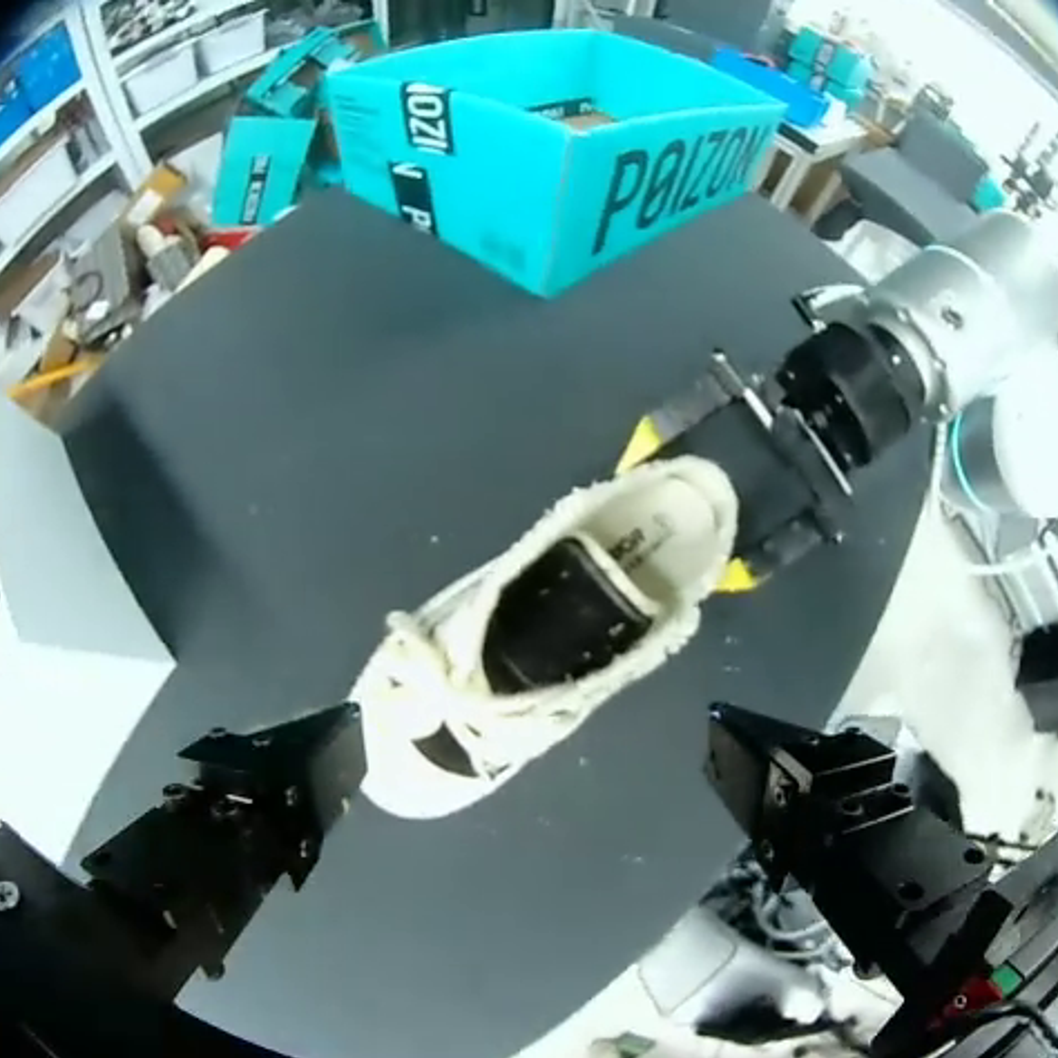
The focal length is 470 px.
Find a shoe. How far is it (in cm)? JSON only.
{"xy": [483, 679], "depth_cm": 19.2}
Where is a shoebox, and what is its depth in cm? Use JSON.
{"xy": [547, 150], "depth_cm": 21.1}
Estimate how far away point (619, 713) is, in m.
0.266
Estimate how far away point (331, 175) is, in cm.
115.3
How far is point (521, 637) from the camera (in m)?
0.212
